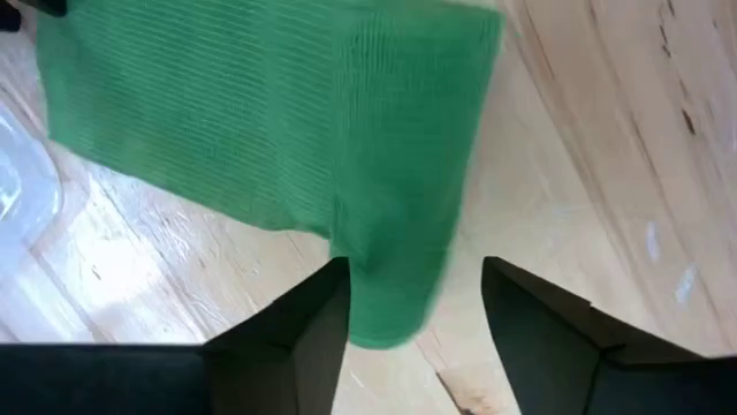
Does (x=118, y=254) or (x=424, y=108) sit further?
(x=118, y=254)

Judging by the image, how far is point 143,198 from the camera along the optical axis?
192mm

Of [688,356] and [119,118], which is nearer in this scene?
[688,356]

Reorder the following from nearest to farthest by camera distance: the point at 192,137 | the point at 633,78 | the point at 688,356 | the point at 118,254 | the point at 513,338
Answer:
the point at 688,356, the point at 513,338, the point at 633,78, the point at 192,137, the point at 118,254

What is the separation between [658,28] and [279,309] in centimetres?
12.2

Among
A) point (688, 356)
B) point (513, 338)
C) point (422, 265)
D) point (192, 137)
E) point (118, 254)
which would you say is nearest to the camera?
point (688, 356)

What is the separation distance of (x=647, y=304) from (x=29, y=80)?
0.295 metres

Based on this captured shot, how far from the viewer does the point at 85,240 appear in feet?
0.723

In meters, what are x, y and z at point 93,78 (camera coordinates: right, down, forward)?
(-0.132, -0.063, 0.175)

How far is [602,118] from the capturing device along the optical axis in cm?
11.3

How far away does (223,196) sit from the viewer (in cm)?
17.4

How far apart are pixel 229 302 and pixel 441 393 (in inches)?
4.60

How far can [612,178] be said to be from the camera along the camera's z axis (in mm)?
118

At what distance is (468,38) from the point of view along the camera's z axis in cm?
11.2

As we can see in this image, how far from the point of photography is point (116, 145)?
185mm

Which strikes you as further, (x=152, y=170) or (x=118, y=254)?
(x=118, y=254)

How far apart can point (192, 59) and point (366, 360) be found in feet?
0.510

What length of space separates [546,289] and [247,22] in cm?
13.7

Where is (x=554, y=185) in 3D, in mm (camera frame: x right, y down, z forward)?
(61, -9, 124)

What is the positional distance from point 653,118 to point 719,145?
0.75 inches

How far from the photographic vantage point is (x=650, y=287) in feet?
0.413

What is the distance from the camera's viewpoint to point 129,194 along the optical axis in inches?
7.66

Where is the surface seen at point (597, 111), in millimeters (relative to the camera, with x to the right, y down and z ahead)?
(69, -31, 113)
